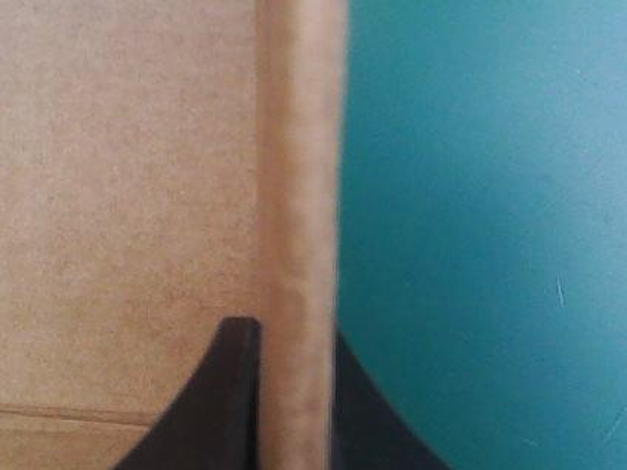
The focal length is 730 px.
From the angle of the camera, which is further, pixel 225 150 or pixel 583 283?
pixel 583 283

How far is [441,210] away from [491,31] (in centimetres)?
9.0

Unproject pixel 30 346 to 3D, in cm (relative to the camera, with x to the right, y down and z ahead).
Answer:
(-7.3, 2.9, 18.8)

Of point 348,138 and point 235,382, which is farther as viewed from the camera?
point 348,138

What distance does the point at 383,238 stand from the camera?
0.359 metres

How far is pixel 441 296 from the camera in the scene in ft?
1.137

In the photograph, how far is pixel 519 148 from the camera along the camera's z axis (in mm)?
342

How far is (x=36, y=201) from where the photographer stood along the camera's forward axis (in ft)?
0.594

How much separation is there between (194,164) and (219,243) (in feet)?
0.065

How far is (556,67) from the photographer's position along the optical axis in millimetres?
340

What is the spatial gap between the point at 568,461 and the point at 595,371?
3.9cm

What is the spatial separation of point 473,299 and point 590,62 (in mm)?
119

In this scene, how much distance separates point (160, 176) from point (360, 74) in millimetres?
216

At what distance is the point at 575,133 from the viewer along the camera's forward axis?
1.095ft

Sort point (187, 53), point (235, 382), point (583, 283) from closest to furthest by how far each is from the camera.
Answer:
point (235, 382) < point (187, 53) < point (583, 283)

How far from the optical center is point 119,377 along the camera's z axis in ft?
0.619

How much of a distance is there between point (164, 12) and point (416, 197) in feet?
0.691

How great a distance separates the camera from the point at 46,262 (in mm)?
184

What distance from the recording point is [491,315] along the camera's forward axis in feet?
1.109

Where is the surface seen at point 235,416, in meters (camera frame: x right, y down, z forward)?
(-0.009, 0.022, 0.089)

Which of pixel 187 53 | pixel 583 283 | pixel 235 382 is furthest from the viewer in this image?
pixel 583 283

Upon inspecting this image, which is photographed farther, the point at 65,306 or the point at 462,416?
the point at 462,416

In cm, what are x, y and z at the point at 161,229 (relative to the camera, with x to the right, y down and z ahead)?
(-3.7, -0.1, 17.9)
